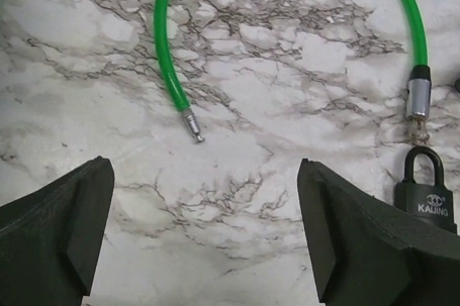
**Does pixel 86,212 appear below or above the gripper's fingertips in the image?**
below

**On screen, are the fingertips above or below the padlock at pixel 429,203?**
above

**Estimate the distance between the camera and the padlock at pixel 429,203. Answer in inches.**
14.3

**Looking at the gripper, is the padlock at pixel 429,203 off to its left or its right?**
right

